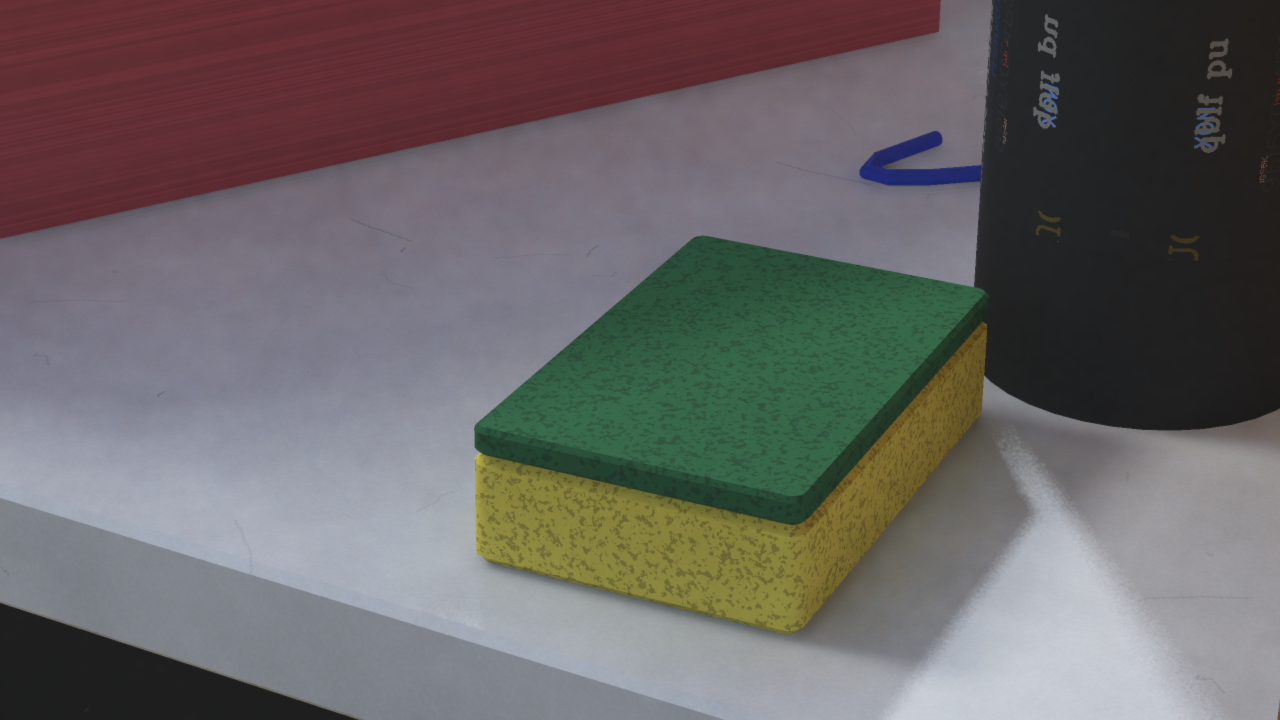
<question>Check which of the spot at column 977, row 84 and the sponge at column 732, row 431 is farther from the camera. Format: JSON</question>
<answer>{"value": "spot at column 977, row 84"}</answer>
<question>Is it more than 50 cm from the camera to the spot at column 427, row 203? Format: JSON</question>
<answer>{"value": true}</answer>
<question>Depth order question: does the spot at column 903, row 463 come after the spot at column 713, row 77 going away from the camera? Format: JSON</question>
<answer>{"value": false}</answer>
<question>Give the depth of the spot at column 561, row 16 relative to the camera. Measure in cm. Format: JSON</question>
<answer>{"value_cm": 80.1}</answer>
